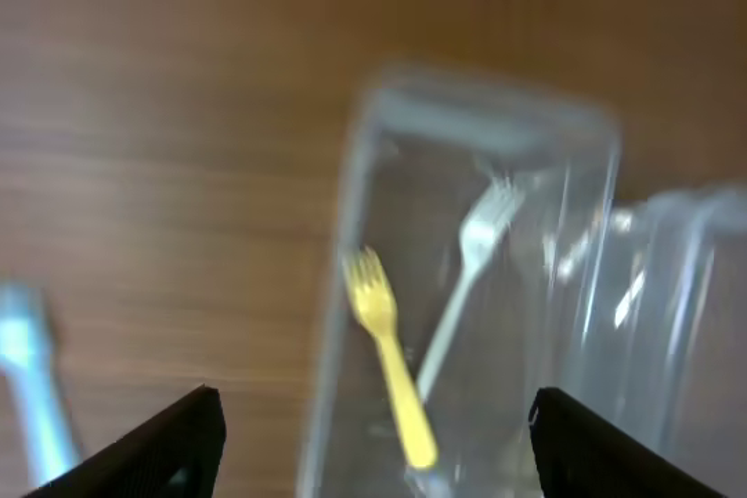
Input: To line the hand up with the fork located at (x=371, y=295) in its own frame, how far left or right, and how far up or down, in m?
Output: 0.008 m left, then 0.091 m down
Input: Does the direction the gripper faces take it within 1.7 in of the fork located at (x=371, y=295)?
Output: no
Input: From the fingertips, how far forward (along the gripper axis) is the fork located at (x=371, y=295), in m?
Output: 0.192 m
